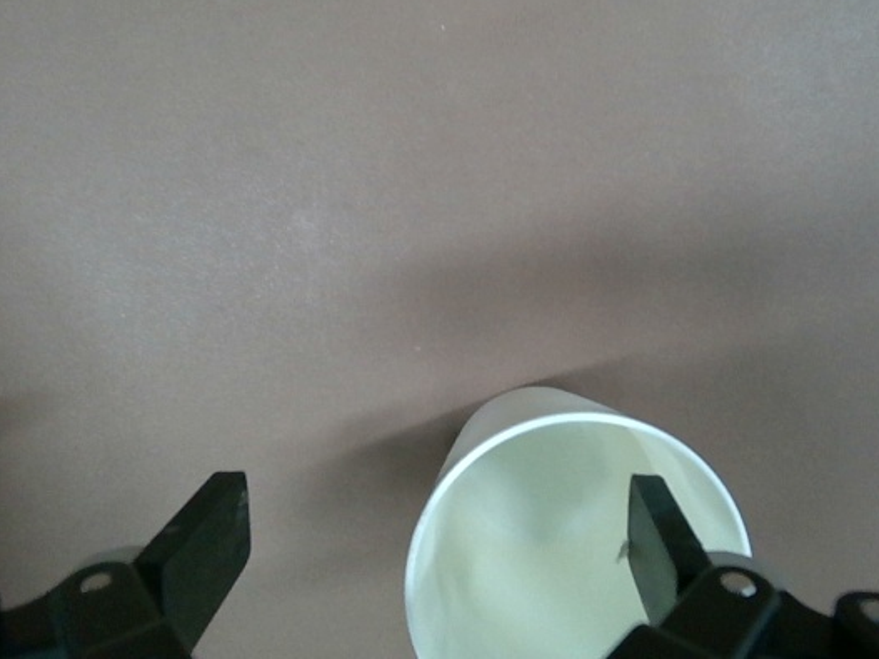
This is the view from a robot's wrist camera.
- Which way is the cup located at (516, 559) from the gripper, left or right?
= right
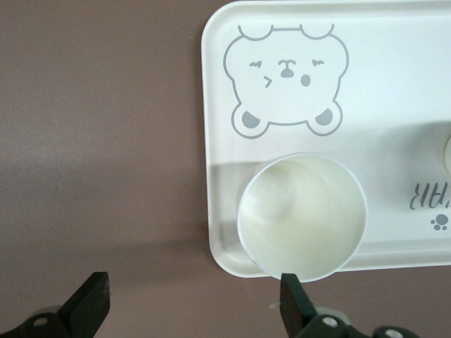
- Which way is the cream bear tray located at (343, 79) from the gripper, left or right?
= right
